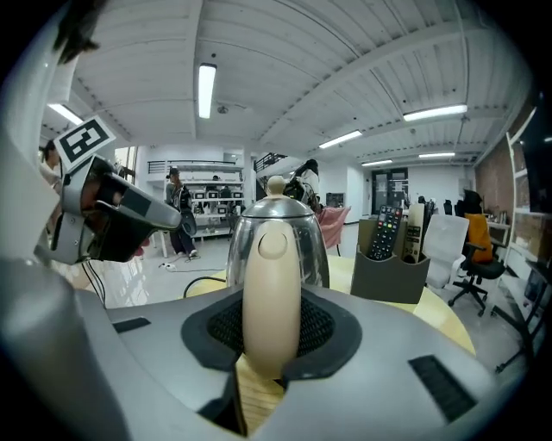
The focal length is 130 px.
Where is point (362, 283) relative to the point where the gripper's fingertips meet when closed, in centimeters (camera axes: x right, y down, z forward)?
(19.1, 8.4, 11.9)

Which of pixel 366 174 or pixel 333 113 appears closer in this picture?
pixel 333 113

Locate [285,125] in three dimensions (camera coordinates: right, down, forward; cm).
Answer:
(23.6, -216.5, 264.1)

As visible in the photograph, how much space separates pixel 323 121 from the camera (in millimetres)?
2560

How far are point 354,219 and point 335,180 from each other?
68.37 inches

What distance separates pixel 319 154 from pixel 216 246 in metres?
4.547

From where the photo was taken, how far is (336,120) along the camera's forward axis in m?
2.447

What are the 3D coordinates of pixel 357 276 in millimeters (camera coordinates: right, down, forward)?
(175, 123, 236)

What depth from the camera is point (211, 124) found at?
2.583 m

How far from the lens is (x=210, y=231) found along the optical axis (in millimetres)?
3054

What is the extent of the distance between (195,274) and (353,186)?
5486mm

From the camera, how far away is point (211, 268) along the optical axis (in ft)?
5.547

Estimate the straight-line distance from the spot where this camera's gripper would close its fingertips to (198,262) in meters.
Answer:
2.193

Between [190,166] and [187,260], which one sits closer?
[187,260]

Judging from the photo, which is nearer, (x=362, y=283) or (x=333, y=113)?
(x=362, y=283)

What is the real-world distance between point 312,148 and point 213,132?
10.771 ft

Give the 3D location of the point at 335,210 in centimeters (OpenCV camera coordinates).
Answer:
(96.4, -12.4, 197.2)

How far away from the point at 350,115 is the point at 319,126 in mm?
813

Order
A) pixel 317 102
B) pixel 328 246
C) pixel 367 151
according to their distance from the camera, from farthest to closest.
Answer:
1. pixel 367 151
2. pixel 317 102
3. pixel 328 246

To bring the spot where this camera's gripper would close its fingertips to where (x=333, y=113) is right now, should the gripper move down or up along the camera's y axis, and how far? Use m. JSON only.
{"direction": "up", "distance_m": 2.330}

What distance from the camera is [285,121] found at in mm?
2488

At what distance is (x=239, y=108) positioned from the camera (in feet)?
7.097

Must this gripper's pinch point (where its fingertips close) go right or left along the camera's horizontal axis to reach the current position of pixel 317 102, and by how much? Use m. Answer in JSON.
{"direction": "right", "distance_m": 0.833}

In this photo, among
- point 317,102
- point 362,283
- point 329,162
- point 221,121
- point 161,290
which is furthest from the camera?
point 329,162

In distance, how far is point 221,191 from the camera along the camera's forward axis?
10.365 ft

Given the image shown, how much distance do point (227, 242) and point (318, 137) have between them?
12.638 feet

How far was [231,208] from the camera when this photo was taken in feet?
11.090
